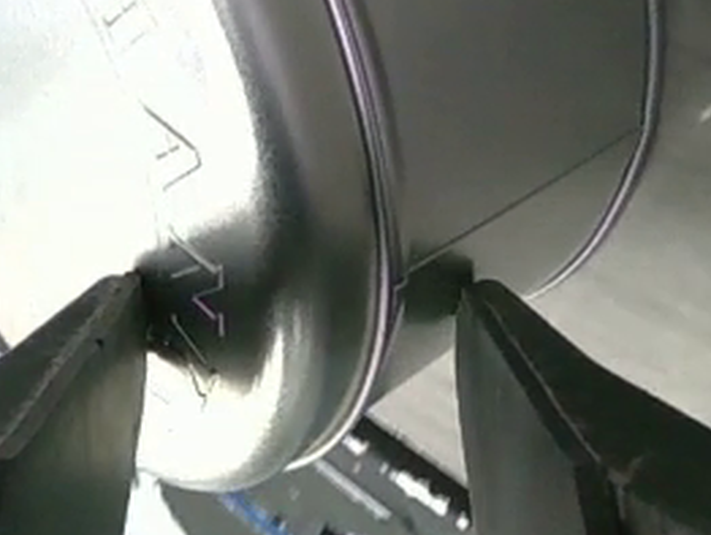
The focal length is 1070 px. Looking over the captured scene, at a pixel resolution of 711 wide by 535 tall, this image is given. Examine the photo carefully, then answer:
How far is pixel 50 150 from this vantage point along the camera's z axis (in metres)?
0.153

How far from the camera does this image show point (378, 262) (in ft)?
0.412

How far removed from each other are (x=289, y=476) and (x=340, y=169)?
195mm

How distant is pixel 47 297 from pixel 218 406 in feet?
0.143

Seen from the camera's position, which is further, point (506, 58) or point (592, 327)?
point (592, 327)

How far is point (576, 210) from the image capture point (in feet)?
0.501

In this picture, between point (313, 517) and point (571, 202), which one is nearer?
point (571, 202)

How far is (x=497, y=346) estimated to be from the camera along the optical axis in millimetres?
116

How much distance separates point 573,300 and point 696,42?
5.6cm

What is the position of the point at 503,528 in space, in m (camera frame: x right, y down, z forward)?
(0.015, 0.026, 0.113)

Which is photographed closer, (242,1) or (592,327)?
(242,1)

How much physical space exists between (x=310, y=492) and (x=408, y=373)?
155 mm

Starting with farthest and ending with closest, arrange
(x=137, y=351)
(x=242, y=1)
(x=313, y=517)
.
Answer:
(x=313, y=517), (x=137, y=351), (x=242, y=1)

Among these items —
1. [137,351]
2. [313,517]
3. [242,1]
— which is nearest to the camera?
[242,1]

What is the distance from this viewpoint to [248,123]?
0.383 feet

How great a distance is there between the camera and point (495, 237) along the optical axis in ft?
0.464

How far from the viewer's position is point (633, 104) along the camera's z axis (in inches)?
5.87

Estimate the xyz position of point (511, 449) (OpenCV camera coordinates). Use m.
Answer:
(0.015, 0.017, 0.106)

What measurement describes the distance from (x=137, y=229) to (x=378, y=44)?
0.151ft

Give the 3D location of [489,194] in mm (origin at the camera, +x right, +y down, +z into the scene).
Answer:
(17, -9, 135)

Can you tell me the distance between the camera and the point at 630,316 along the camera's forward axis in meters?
0.179

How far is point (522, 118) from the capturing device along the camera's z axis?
0.134 metres

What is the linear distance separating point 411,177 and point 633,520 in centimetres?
6.2
